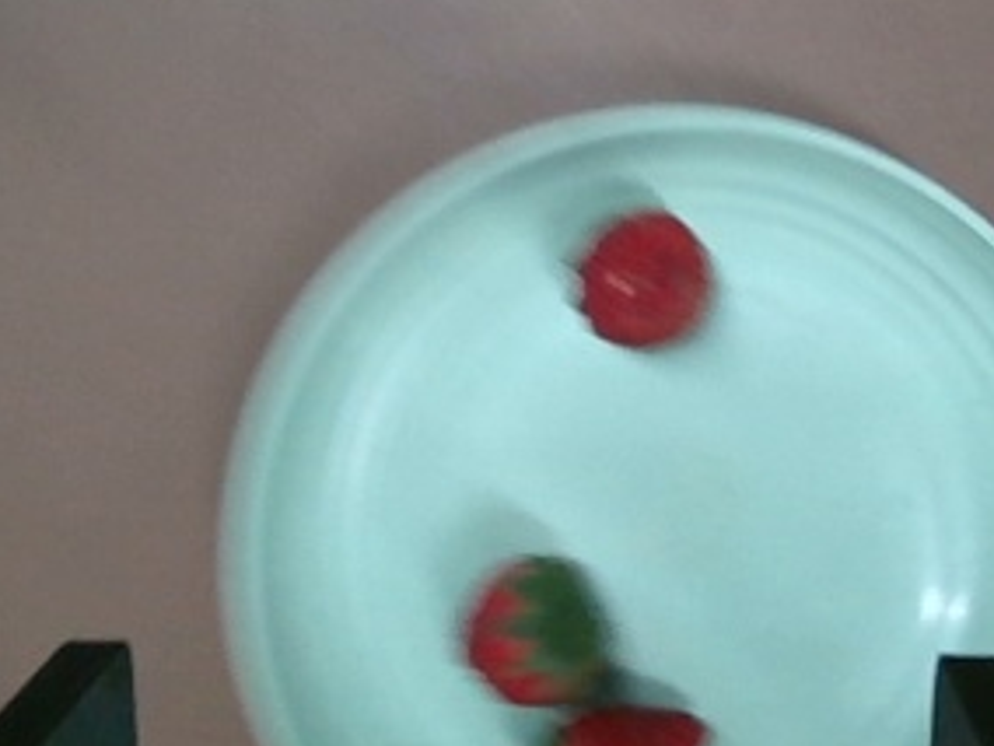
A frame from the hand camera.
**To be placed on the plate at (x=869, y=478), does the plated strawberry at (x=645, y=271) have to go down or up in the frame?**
down

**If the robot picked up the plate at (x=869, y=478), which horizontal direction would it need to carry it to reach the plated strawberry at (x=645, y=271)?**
left

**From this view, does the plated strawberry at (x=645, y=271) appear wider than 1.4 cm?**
Yep.

